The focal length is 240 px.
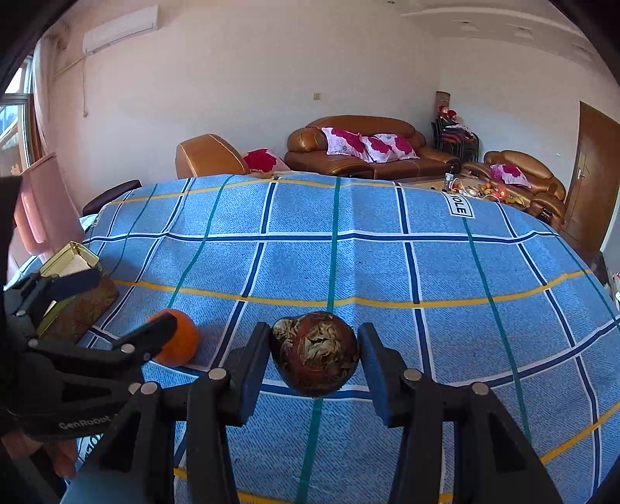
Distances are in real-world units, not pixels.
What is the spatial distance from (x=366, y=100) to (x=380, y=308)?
3.292 metres

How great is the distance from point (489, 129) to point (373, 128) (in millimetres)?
2076

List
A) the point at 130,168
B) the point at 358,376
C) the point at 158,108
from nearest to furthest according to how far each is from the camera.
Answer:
the point at 358,376, the point at 158,108, the point at 130,168

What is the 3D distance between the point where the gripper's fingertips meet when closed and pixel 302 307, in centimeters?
7.0

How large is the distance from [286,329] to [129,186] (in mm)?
2156

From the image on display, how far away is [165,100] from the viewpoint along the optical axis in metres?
1.521

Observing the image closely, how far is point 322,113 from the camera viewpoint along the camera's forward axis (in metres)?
2.401

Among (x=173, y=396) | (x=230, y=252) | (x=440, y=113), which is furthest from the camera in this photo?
(x=440, y=113)

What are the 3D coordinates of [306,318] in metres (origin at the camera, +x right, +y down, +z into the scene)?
(-0.003, 0.025, 0.113)

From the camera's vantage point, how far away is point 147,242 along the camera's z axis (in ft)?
0.885

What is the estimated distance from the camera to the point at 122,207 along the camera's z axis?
0.318 meters

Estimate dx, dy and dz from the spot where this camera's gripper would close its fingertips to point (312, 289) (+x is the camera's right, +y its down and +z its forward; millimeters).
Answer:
(-1, -17, 83)

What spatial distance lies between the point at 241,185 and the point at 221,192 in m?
0.030

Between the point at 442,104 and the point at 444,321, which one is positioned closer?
the point at 444,321

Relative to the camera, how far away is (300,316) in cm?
11.5

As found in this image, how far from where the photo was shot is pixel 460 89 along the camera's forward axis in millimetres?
2550

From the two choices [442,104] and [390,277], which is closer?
[390,277]

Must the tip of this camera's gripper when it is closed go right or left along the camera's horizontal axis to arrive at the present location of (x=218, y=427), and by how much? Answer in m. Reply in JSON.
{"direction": "left", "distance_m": 0.027}

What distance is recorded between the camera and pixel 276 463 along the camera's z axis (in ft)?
0.332

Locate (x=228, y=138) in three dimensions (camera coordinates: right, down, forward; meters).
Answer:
(-0.876, -1.323, 2.089)

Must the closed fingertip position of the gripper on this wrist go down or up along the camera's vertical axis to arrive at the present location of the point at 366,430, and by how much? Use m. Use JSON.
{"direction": "down", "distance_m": 0.061}

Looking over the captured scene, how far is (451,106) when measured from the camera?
2.885m

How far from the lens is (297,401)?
13.4 cm

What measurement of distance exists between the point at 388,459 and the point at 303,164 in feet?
7.438

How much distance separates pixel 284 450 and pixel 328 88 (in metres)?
3.076

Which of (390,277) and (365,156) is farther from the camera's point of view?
(365,156)

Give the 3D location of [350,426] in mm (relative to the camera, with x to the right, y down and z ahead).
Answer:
(22, 94, 117)
